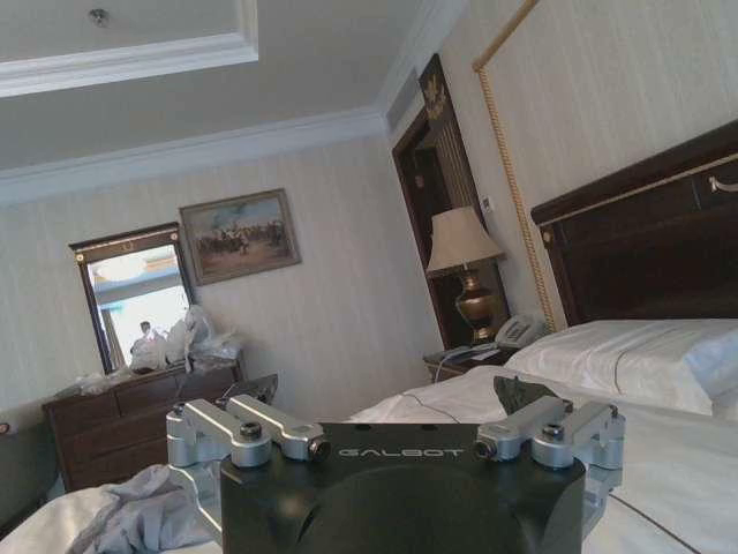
- Compare the spot at (686, 30) with the spot at (235, 371): which one is closer to the camera?
= spot at (686, 30)
- What distance is there between the spot at (494, 277) and the spot at (653, 151)? I need it in cm. Leave out the unit.
= 121
- Tell me the distance from the camera to the spot at (110, 107). I need it in cm. Leave out the unit.
= 270
- what depth is the spot at (518, 162) at
I need it in cm. Leave out the unit.
= 214
